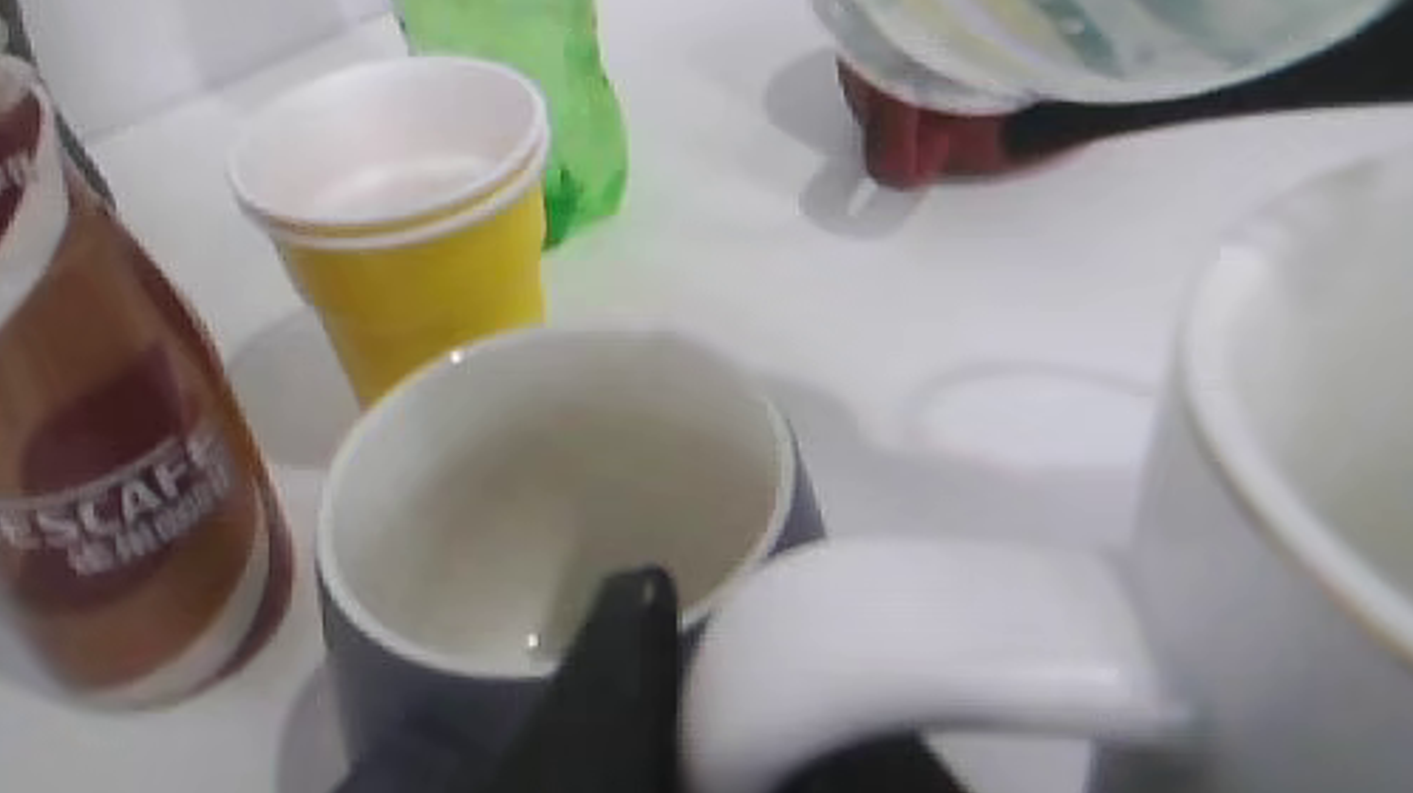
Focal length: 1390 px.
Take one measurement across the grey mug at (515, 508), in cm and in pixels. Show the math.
Real size ≈ 7.6 cm
Edge pixels: (320, 577), (783, 415)
Apparent size = √((783 − 320)² + (577 − 415)²) = 491 px
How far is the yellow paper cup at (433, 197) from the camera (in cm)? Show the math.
Real size ≈ 6.5 cm
Edge pixels: (288, 269), (547, 142)
Apparent size = √((547 − 288)² + (269 − 142)²) = 288 px
Depth = focal length × real size ÷ apparent size = 1390 × 6.5 ÷ 288 = 31.4 cm
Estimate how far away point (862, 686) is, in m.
0.082
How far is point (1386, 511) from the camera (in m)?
0.117
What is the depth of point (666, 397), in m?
0.248
